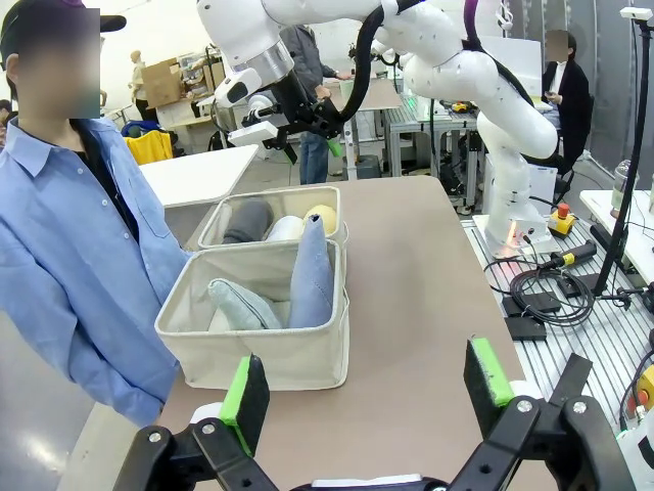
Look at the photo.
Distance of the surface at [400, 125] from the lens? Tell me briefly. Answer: I'd estimate 2.49 m.
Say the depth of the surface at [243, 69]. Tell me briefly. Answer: It's 0.46 m away.
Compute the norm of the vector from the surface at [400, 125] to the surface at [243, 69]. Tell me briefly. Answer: Around 2.22 m, point to point.
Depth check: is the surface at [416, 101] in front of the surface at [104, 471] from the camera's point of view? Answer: no
